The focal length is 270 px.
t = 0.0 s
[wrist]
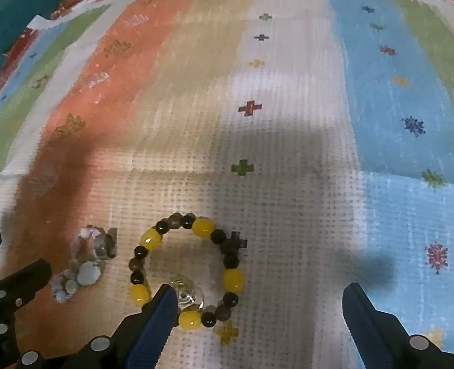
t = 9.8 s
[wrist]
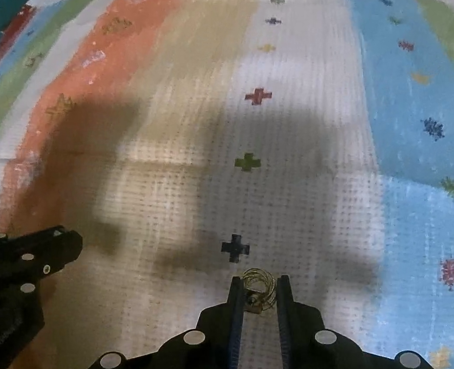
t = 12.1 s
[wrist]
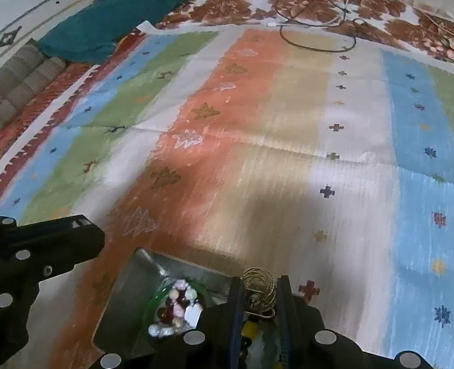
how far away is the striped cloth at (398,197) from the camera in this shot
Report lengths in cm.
That's 26.8 cm.
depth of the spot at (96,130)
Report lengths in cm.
I'd say 43.3 cm.
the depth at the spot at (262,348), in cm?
Estimated at 19.4 cm.
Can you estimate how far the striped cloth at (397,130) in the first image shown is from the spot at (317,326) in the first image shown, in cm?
~16.7 cm
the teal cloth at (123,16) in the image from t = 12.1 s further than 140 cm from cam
No.
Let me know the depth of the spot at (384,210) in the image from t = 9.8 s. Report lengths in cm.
Depth: 14.6 cm.
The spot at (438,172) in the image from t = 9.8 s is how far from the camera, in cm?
15.2 cm or so.
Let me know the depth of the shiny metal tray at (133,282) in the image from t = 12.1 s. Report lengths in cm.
It's about 20.5 cm away.
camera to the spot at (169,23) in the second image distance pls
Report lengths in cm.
26.2 cm or so.
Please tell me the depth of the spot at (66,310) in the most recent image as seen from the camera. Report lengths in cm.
It's roughly 23.5 cm from the lens.
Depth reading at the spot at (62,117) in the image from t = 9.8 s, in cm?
It's 22.1 cm away.
